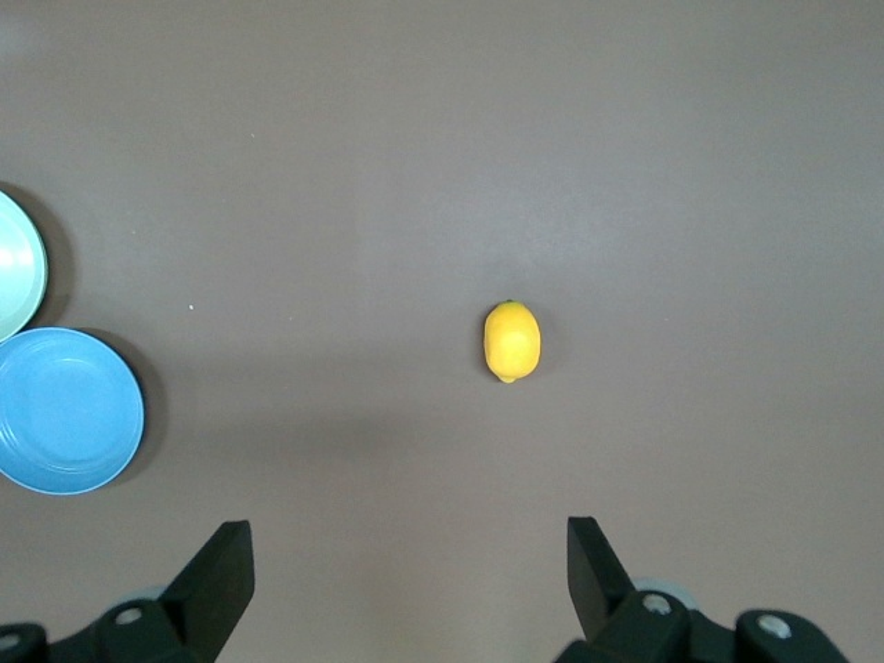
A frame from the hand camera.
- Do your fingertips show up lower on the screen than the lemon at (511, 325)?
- Yes.
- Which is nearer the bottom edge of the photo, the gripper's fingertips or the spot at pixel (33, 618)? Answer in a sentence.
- The spot at pixel (33, 618) is closer to the bottom edge than the gripper's fingertips.
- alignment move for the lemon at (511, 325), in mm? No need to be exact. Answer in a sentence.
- Lining the jaws up with the lemon at (511, 325) requires a translation of 86 mm to the right and 20 mm up.
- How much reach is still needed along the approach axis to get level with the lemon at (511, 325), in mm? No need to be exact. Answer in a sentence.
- The fingertips would draw level with the lemon at (511, 325) after a forward move of 420 mm.
